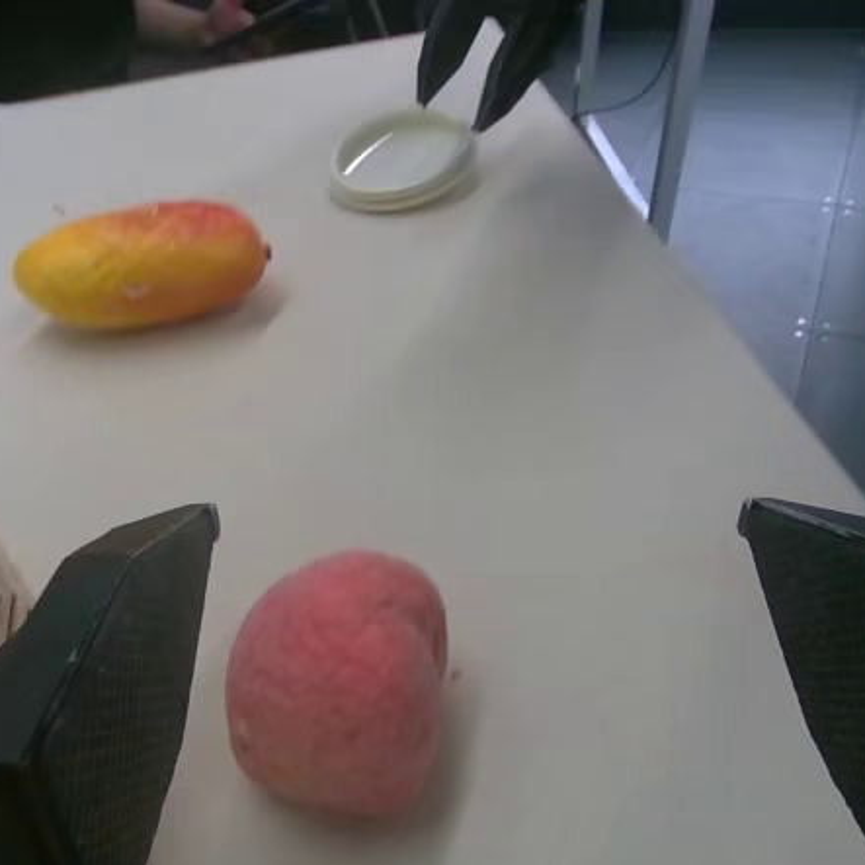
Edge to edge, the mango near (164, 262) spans 5.0cm.
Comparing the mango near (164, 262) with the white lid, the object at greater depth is the white lid.
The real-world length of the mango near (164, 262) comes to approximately 10.8cm.
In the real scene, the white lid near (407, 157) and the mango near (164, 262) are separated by 18.1cm, point to point.
